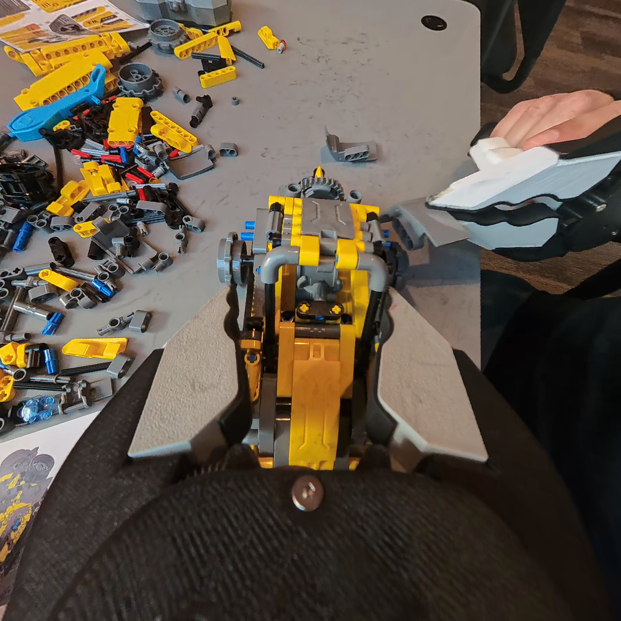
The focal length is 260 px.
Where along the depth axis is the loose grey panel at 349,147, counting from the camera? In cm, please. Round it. About 24 cm.
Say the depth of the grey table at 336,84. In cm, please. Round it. About 29 cm.
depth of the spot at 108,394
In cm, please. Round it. About 16 cm.
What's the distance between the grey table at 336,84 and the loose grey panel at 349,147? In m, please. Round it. About 0.11 m.
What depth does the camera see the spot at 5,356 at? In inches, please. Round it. About 6 in.
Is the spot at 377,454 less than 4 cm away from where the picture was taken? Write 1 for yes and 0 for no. 0
